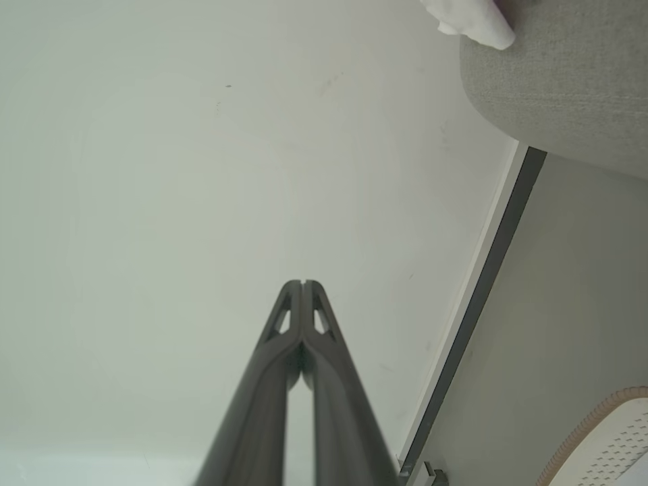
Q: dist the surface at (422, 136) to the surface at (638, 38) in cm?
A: about 46.6 cm
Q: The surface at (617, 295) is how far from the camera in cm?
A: about 49.5 cm
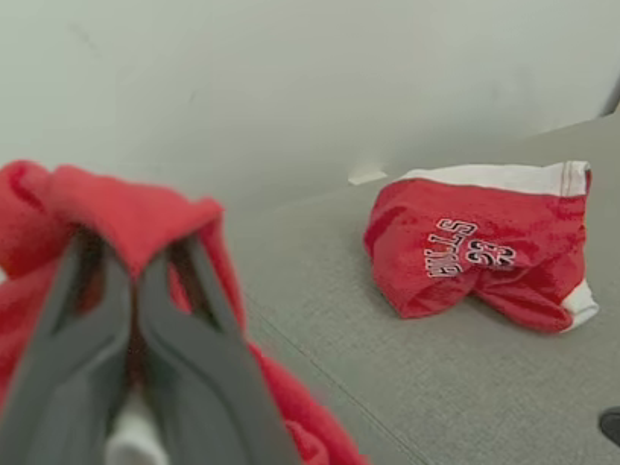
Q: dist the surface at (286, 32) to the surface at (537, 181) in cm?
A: about 39.8 cm
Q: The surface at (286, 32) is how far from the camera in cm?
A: about 91.4 cm
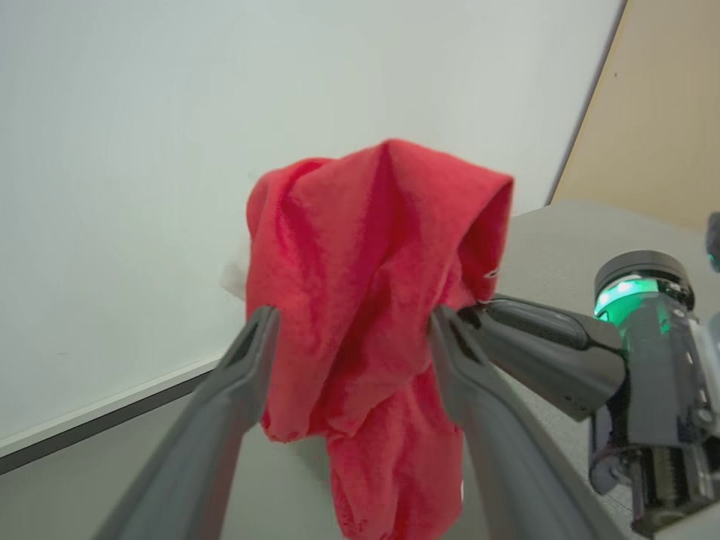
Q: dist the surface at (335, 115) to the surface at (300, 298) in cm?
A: about 66.6 cm
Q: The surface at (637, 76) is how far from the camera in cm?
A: about 116.8 cm
